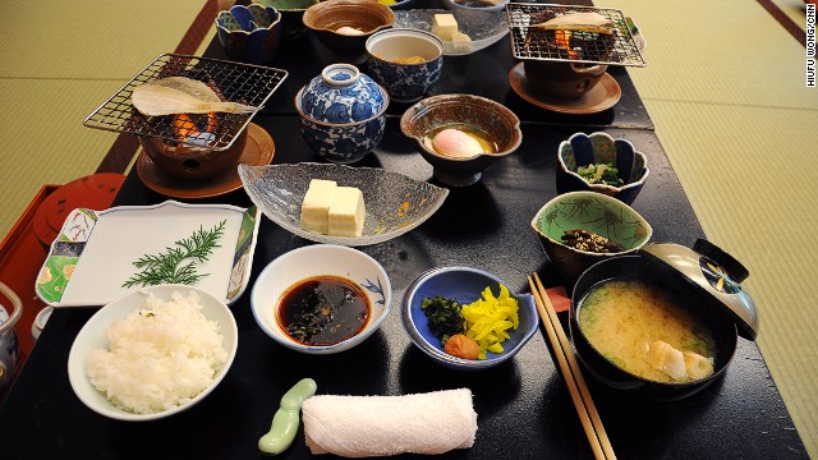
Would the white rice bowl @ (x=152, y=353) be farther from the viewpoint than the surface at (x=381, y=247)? nope
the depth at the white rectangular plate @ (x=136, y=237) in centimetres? ~58.5 cm
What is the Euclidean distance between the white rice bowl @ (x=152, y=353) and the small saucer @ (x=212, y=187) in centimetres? ~21.7 cm
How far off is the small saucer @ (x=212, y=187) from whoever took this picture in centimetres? ~63.6 cm
